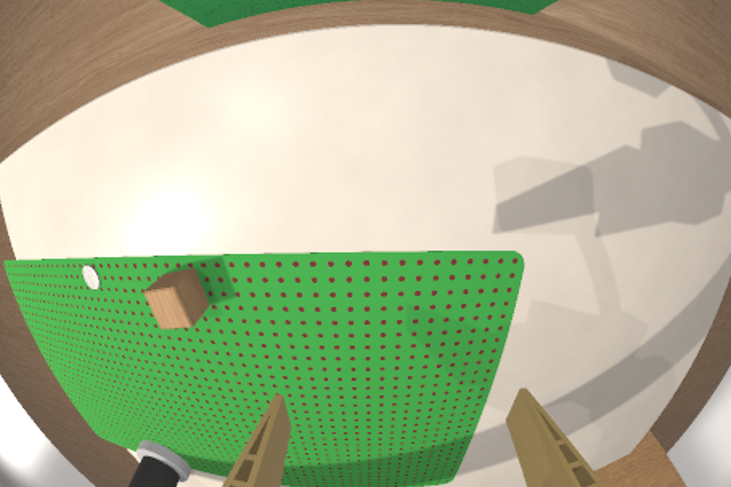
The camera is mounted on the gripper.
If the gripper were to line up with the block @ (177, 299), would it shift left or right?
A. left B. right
A. left
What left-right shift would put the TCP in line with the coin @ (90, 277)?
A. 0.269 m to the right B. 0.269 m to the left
B. 0.269 m to the left
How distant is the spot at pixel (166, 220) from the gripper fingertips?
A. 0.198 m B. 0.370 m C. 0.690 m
A. 0.198 m
